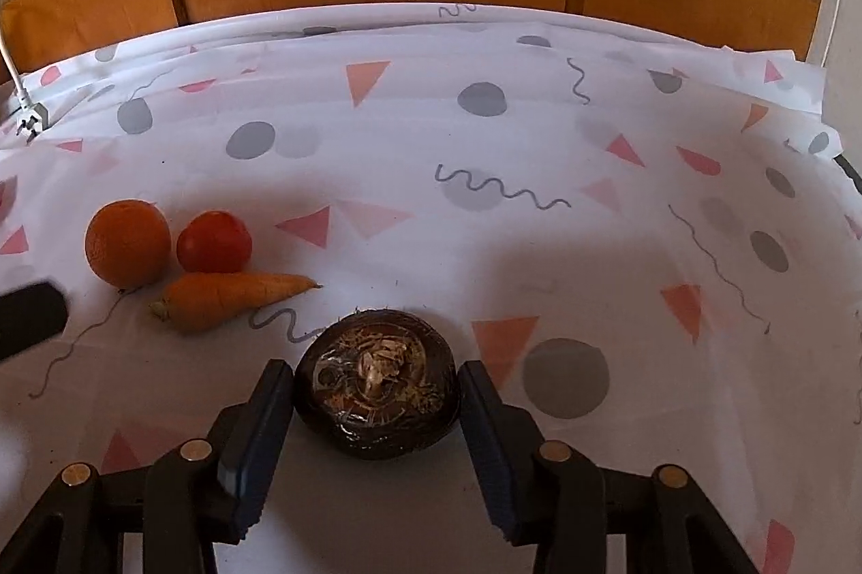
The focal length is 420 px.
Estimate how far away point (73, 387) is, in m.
0.125
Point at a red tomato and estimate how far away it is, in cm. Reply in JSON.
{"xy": [214, 242], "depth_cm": 14.9}
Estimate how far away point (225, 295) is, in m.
0.141
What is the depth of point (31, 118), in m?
0.270
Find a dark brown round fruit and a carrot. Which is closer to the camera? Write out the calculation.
Dark brown round fruit: pixel (377, 386), depth ≈ 9.8 cm
Carrot: pixel (199, 300), depth ≈ 13.6 cm
Comparison: 9.8 < 13.6
Answer: dark brown round fruit
